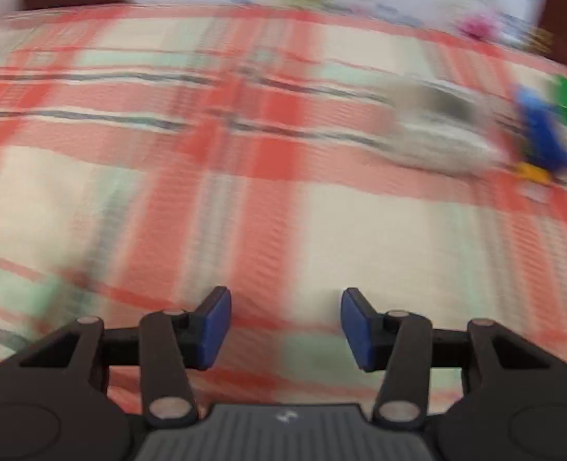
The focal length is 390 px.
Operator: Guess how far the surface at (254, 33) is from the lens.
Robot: 29.2 centimeters
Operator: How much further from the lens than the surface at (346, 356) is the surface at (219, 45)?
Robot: 13.1 centimeters
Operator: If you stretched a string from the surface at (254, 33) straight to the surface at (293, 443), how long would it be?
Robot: 30.8 centimeters
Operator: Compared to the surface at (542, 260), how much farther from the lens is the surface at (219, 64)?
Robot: 7.8 centimeters
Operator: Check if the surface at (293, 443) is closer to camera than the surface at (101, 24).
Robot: Yes
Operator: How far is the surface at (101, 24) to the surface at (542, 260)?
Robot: 40.0 centimeters
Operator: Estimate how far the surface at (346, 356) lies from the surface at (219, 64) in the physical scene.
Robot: 21.1 centimeters
